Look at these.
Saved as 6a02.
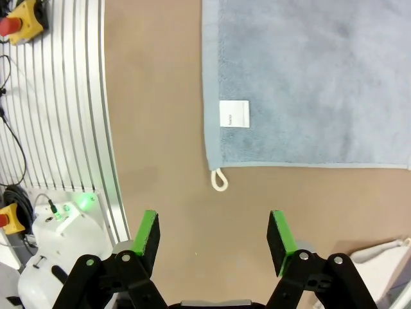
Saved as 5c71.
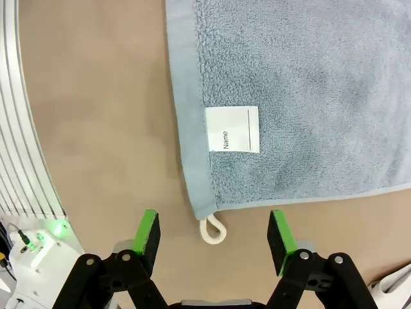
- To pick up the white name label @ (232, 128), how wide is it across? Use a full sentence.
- The real-world width of the white name label @ (232, 128) is close to 1.3in.
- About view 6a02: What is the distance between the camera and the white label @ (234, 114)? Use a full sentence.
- The camera is separated from the white label @ (234, 114) by 10.4in.
